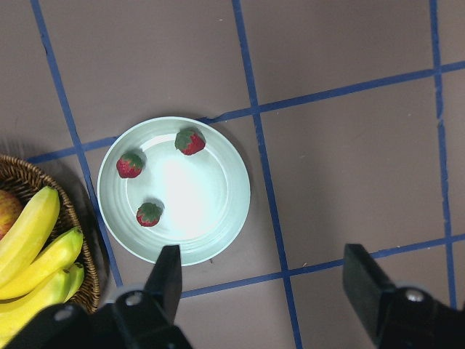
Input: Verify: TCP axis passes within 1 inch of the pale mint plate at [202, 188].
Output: no
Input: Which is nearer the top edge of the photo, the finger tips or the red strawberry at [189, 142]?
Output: the red strawberry at [189, 142]
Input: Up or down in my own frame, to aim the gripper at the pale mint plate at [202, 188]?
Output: down
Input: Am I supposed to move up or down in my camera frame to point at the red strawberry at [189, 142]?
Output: up
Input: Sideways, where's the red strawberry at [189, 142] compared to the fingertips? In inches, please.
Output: 3.1 inches to the left
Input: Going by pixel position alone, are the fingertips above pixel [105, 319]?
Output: yes
